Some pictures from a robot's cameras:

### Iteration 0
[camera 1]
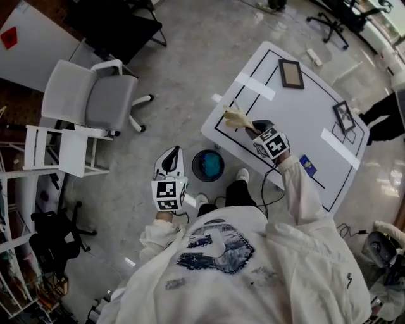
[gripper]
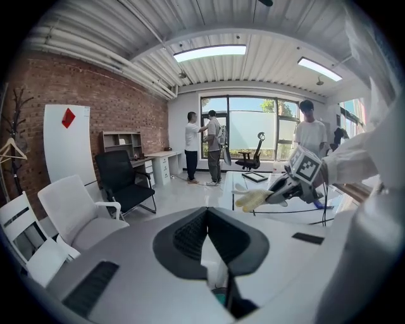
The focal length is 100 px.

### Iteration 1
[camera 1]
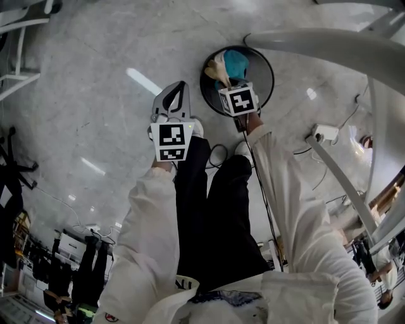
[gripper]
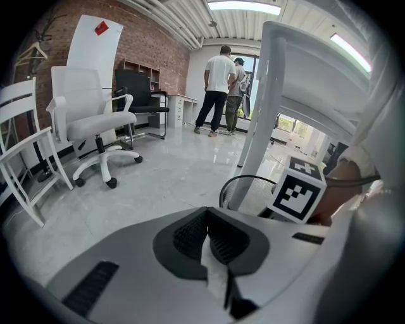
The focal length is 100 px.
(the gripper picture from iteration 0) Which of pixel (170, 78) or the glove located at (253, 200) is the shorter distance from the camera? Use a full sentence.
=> Comparing pixel (170, 78) and the glove located at (253, 200), the smaller distance from the camera belongs to the glove located at (253, 200).
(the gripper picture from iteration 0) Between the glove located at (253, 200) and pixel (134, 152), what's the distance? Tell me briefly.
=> Straight-line distance, the glove located at (253, 200) to pixel (134, 152): 2.31 m.
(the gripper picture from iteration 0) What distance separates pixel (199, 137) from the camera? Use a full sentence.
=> The distance from the camera to pixel (199, 137) is 3.20 m.
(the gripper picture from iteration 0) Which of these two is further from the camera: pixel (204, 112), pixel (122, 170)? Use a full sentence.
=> Between pixel (204, 112) and pixel (122, 170), the object deeper in the scene is pixel (204, 112).
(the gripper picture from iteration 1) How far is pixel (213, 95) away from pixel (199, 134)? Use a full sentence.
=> The straight-line distance between pixel (213, 95) and pixel (199, 134) is 0.77 m.
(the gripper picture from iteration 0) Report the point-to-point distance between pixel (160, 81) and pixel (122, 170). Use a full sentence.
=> distance from pixel (160, 81) to pixel (122, 170) is roughly 2.73 m
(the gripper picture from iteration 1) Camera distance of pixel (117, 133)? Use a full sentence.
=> Pixel (117, 133) sits 1.30 m from the camera.
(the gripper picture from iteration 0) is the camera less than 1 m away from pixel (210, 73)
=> no
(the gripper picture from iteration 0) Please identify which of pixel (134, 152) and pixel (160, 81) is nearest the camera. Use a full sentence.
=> Of pixel (134, 152) and pixel (160, 81), nearest the camera position is pixel (134, 152).
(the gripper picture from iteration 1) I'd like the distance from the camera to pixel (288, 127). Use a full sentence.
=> The camera is separated from pixel (288, 127) by 2.51 m.
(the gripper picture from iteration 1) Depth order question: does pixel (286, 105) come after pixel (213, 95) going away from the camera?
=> no
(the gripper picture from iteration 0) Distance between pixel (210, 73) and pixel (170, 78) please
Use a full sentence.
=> Pixel (170, 78) lies at a distance from pixel (210, 73) of about 1.16 m.
